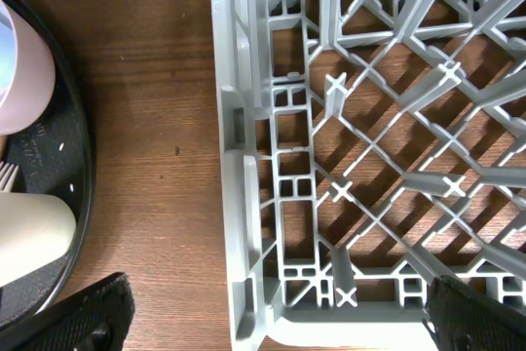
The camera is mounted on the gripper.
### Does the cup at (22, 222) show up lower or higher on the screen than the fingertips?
higher

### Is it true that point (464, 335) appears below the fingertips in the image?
yes

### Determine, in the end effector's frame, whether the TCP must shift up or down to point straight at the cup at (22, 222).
down

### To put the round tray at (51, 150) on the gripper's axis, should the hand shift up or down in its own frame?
down

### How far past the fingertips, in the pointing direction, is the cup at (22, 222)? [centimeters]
11.6

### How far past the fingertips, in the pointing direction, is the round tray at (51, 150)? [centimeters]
19.1

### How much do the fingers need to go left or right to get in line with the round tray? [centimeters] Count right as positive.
-20.7

